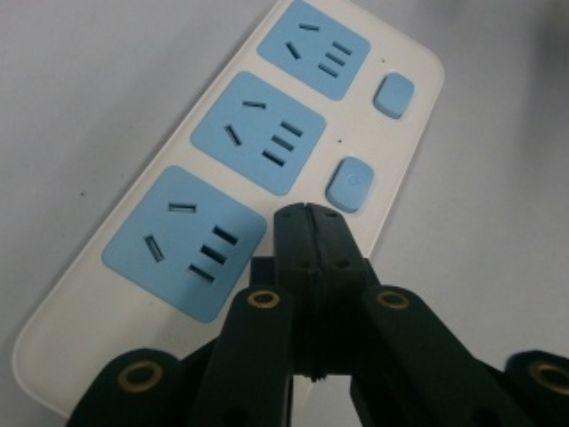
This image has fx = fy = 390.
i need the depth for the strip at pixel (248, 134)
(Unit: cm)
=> 12.0
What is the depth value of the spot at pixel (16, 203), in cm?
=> 12.6
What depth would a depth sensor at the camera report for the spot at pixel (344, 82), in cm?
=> 13.6
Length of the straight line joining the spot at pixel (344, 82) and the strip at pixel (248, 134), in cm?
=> 4.2
